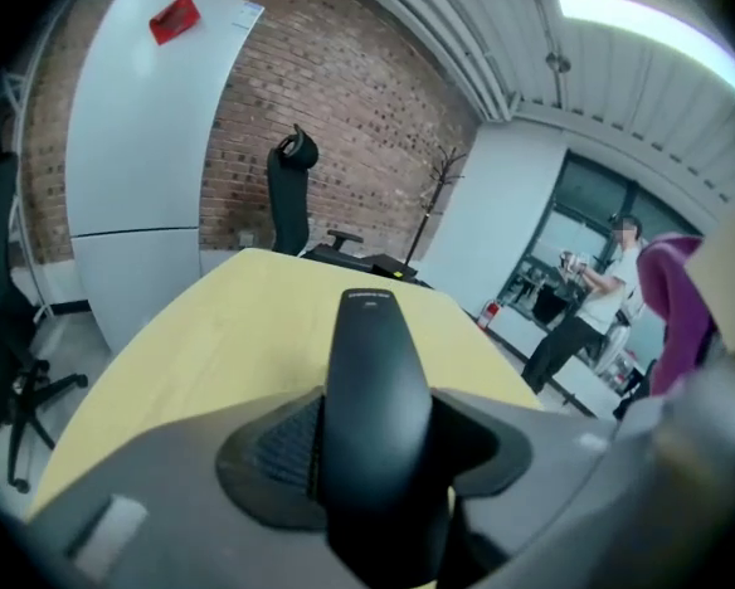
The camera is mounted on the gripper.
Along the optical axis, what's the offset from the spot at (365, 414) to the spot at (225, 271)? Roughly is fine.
Close to 24 cm.
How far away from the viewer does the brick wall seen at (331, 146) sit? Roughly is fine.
Estimated at 113 cm.
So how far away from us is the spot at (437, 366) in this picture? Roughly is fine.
About 26 cm.
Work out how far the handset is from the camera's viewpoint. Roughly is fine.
8 cm.
